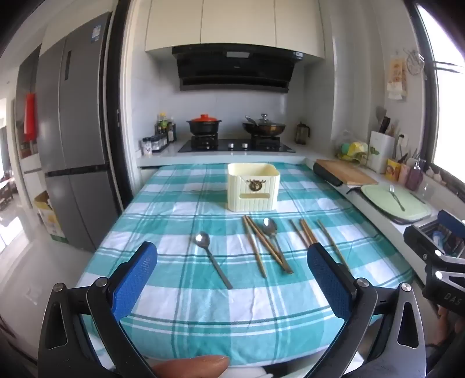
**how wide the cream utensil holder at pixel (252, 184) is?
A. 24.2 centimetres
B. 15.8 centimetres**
B.

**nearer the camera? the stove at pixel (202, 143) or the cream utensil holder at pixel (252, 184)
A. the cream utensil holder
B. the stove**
A.

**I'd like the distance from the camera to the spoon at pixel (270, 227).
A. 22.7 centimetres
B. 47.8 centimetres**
B.

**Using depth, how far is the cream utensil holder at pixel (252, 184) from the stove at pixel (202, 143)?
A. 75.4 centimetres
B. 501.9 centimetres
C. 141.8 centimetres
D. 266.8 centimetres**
A.

